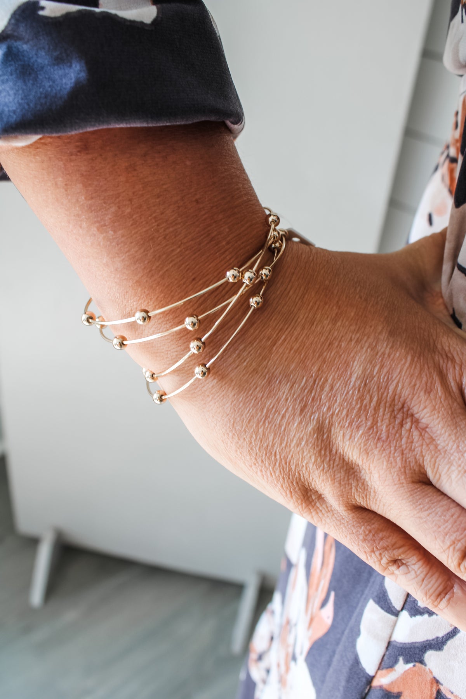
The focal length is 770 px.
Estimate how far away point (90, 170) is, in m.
0.21
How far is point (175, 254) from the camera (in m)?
0.22
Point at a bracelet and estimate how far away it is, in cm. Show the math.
Pixel: (192, 321)
Edges: (117, 349), (301, 237)
Size in the image = sqrt((301 - 117)^2 + (349 - 237)^2) = 215 px
True size ≈ 6.3 cm
Depth = focal length * true size / size in the image = 770 * 6.3 / 215 = 22.6 cm
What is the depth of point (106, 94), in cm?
19.5
